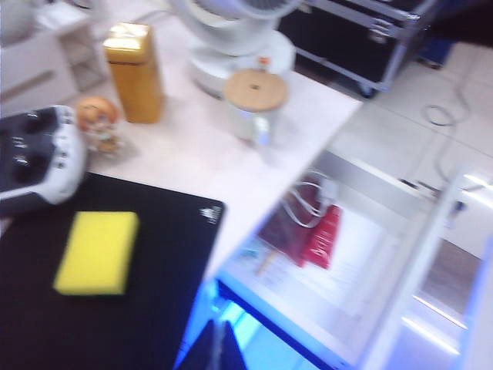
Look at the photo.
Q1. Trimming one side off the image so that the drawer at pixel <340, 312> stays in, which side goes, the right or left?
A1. Left

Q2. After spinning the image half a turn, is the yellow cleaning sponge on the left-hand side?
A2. No

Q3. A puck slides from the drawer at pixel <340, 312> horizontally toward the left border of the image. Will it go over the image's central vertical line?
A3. Yes

